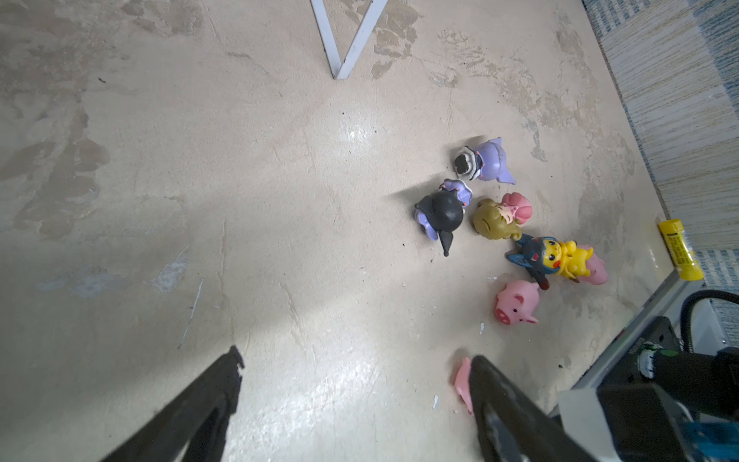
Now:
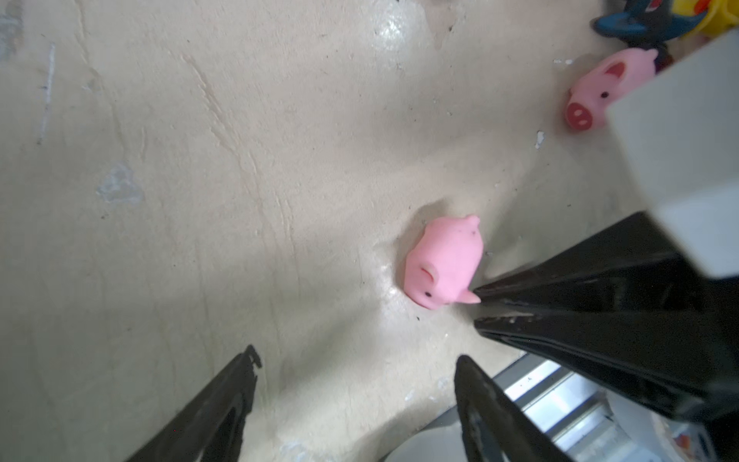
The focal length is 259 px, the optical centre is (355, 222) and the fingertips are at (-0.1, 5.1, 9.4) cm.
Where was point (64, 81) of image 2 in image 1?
[204, 303]
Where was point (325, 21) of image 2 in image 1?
[363, 259]
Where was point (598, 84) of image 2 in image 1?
[511, 302]
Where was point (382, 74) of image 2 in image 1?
[394, 290]
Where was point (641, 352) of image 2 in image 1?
out of view
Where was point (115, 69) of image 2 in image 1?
[238, 293]
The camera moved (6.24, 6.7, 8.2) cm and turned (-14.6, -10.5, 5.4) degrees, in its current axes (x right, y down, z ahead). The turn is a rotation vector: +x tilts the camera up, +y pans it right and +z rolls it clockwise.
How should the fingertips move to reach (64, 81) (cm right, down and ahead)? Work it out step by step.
In image 1: (204, 303)
Lens distortion: small
Corrected for the turn = (204, 303) rotated by (14.6, 10.5, -5.4) degrees = (272, 241)
Parallax in x = 272 - 64 = 208 px
Pixels from centre = 272 - 355 = -83 px
Depth = (focal length × move right - pixels from centre × move ahead) / parallax = (259 × 6.24 - (-83) × 8.2) / 208 = (1616.16 - (-680.6)) / 208 = 2296.76 / 208 = 11.0 cm
Right of the camera ≈ -12.4 cm
Down from the camera ≈ -5.6 cm
Offset = (right, down, depth) - fingertips = (-12.4, -5.6, 11.0) - (-0.1, 5.1, 9.4) = (-12.3, -10.7, 1.6) cm
If I closed now, would that point be between the fingertips? no
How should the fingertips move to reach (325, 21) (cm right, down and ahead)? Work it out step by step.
In image 1: (363, 259)
Lens distortion: small, but non-square pixels can throw off triangulation
Depth by eye ≈ 13.3 cm
Right of the camera ≈ -1.5 cm
Down from the camera ≈ -9.7 cm
Offset = (right, down, depth) - fingertips = (-1.5, -9.7, 13.3) - (-0.1, 5.1, 9.4) = (-1.4, -14.8, 3.9) cm
If I closed now, would that point be between the fingertips? no
